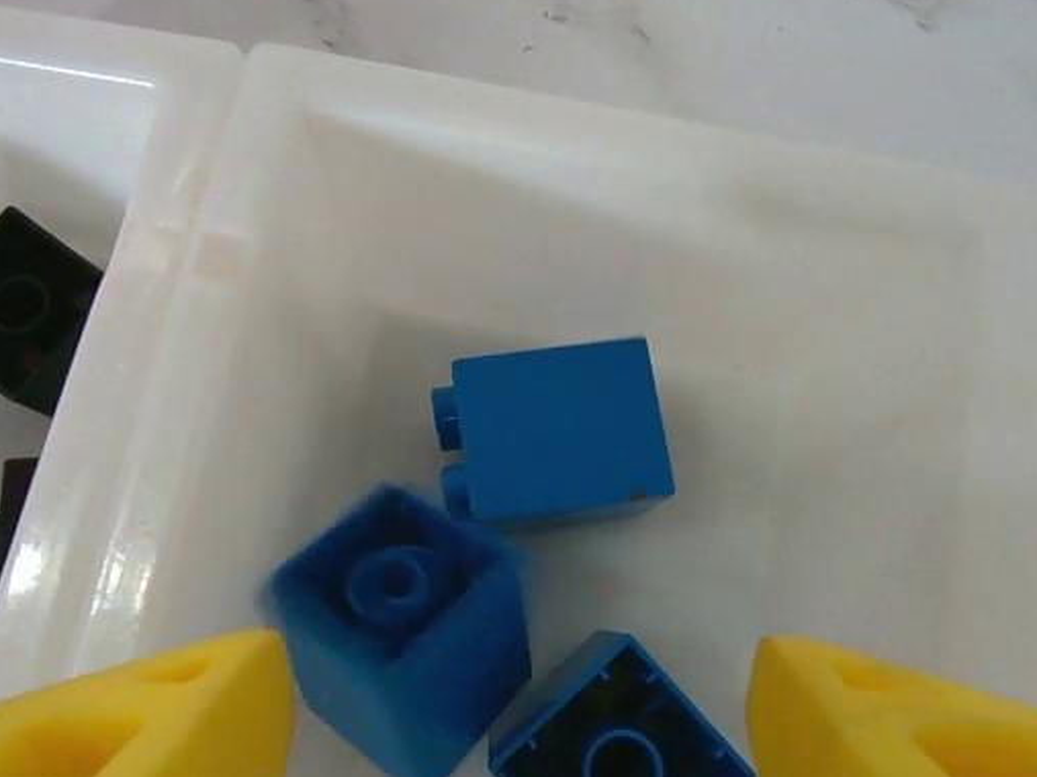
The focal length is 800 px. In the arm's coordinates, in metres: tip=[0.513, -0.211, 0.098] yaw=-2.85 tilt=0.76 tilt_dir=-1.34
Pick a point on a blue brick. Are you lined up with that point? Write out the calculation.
Blue brick: pixel (399, 608)
Where the gripper would land, going straight down: (505, 659)
Error right in the picture ≈ -0.018 m
Error up in the picture ≈ 0.007 m
Picture right, in the arm's axes = (cos(yaw), sin(yaw)) = (cos(-2.85), sin(-2.85)) = (-0.958, -0.287)
Picture up, in the arm's axes = (-sin(yaw), cos(yaw)) = (0.287, -0.958)
Move = error right × picture right + error up × picture up = -0.018 × (-0.958, -0.287) + 0.007 × (0.287, -0.958) = (0.019, -0.002) m
New position = tip + move = (0.513, -0.211) + (0.019, -0.002) = (0.532, -0.213) m
Distance to move = √(0.019² + (-0.002)²) = 0.019 m
Lined up (within 0.02 m)? 0.019 < 0.02, so yes
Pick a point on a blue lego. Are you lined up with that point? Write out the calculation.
Blue lego: pixel (608, 757)
Where the gripper would land, going straight down: (505, 659)
Error right in the picture ≈ 0.017 m
Error up in the picture ≈ -0.016 m
Picture right, in the arm's axes = (cos(yaw), sin(yaw)) = (cos(-2.85), sin(-2.85)) = (-0.958, -0.287)
Picture up, in the arm's axes = (-sin(yaw), cos(yaw)) = (0.287, -0.958)
Move = error right × picture right + error up × picture up = 0.017 × (-0.958, -0.287) + (-0.016) × (0.287, -0.958) = (-0.021, 0.010) m
New position = tip + move = (0.513, -0.211) + (-0.021, 0.010) = (0.492, -0.201) m
Distance to move = √((-0.021)² + 0.010²) = 0.023 m
Lined up (within 0.02 m)? 0.023 ≥ 0.02, so no
